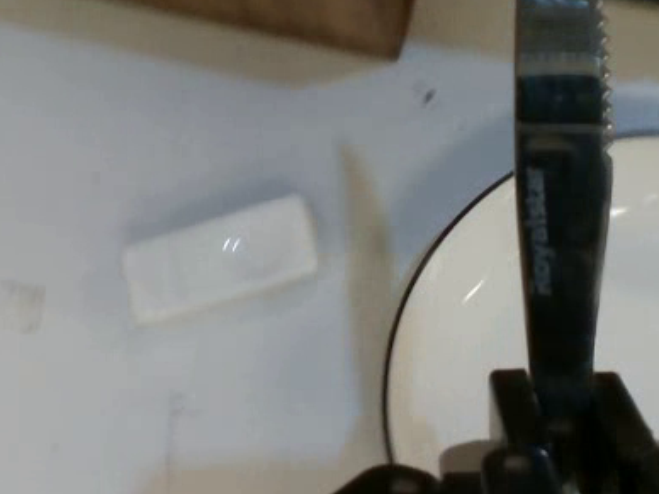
What is the depth value of the knife at <563, 150>?
A. 0.153 m
B. 0.105 m
A. 0.153 m
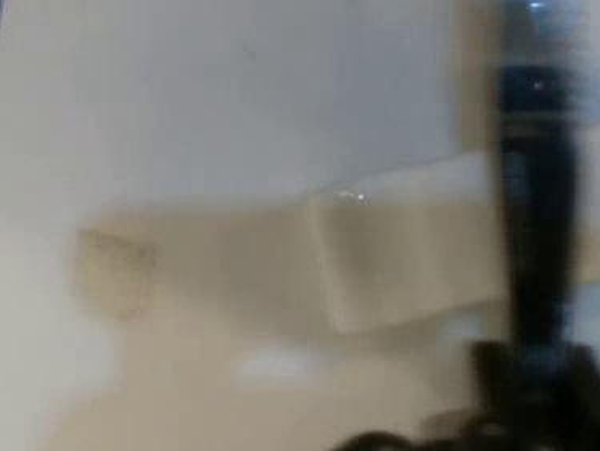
What is the depth value of the surface at <182, 8>?
A. 0.117 m
B. 0.215 m
C. 0.396 m
B. 0.215 m
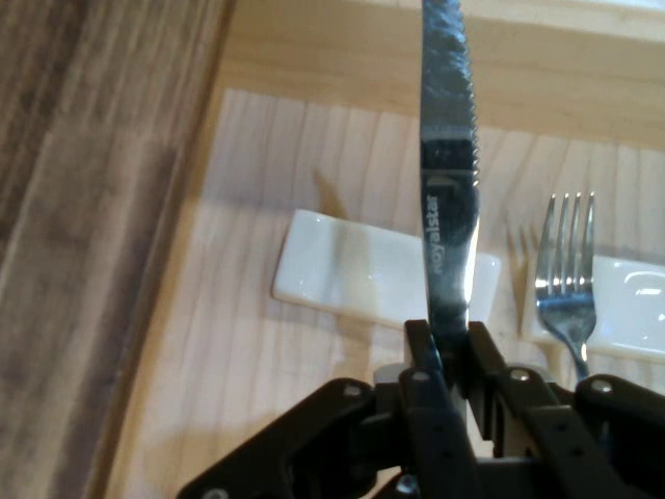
What is the depth value of the surface at <642, 235>?
A. 0.463 m
B. 0.316 m
B. 0.316 m
